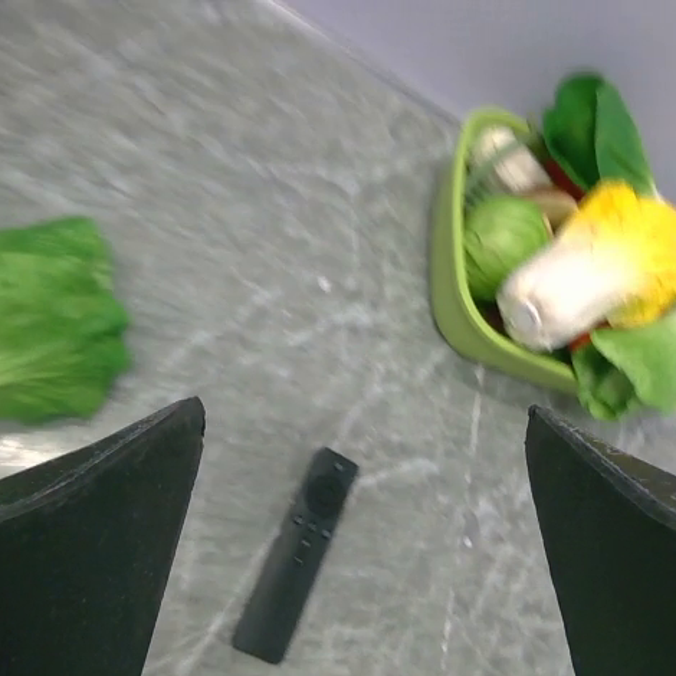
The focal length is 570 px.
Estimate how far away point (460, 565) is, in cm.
47.8
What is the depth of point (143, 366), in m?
0.404
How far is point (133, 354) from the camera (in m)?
0.403
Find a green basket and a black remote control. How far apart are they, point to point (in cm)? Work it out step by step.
Green basket: pixel (463, 327), depth ≈ 49.9 cm
Black remote control: pixel (271, 614), depth ≈ 37.9 cm
Gap in the image plane ≈ 24.7 cm
Depth gap = 49.9 - 37.9 = 12.0 cm
Distance = √(gap in the image plane² + depth gap²) = √(24.7² + 12.0²) = 27.5 cm
